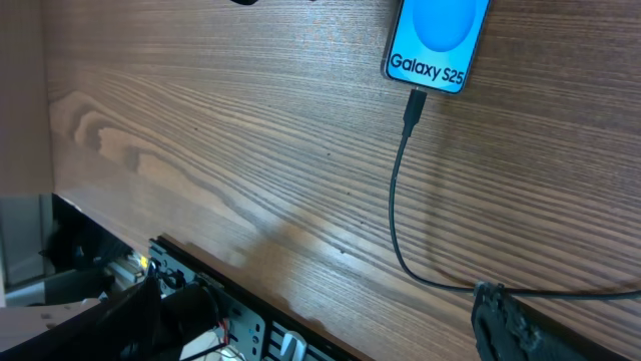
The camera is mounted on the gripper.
**Question:** Depth to the surface at (476, 72), please. I need it in millimetres. Just the number.
**Answer:** 243

**Question:** In this image, which is closer: the surface at (502, 221) or the surface at (118, 132)?
**Answer:** surface at (502, 221)

**Question:** The surface at (237, 150) or the surface at (524, 44), farther from camera?
**Answer:** surface at (237, 150)

**Question:** What's the camera's distance to the surface at (581, 345) in millimetres? Just the number.
**Answer:** 61

**Question:** Range to the surface at (545, 293) in millimetres? Just the number.
**Answer:** 240

